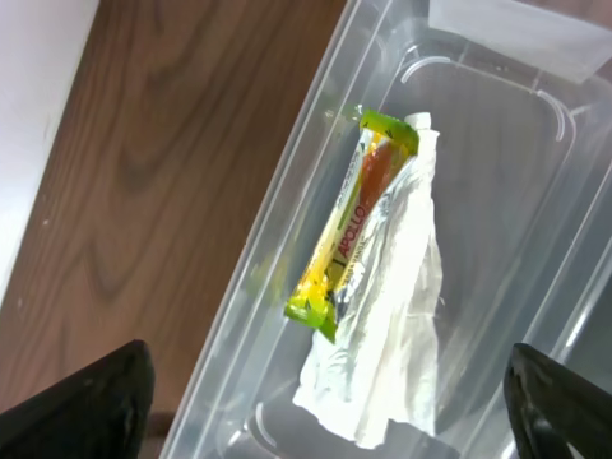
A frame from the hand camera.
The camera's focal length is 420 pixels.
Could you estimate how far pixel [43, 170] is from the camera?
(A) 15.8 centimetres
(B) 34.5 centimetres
B
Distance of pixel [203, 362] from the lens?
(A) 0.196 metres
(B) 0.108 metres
A
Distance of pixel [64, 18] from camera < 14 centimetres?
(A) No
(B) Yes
A
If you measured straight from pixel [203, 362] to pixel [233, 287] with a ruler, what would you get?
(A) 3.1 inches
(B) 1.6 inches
B
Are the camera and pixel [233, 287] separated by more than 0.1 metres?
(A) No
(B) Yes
B
